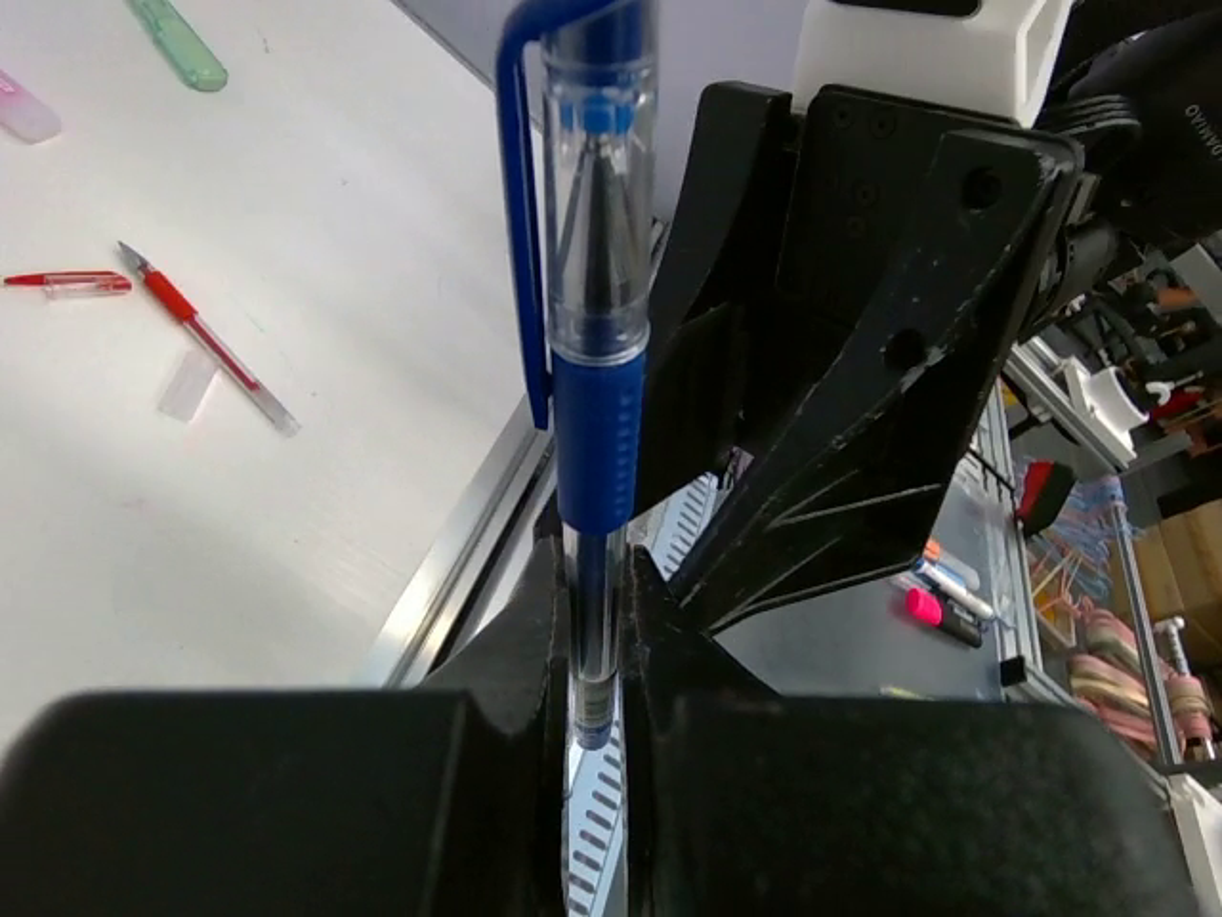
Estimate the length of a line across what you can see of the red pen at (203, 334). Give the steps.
Actual size ~ 13.6 cm
Opposite edges: (119, 243), (294, 432)
Size in the image = sqrt((294 - 119)**2 + (432 - 243)**2) = 258 px
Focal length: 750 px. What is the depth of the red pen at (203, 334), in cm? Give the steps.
Distance from the camera = focal length * actual size / size in the image = 750 * 13.6 / 258 = 39.5 cm
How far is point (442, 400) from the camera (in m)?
0.48
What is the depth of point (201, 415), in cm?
37.9
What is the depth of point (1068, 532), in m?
2.44
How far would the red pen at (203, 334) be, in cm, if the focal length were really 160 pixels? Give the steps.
Distance from the camera = focal length * actual size / size in the image = 160 * 13.6 / 258 = 8.4 cm
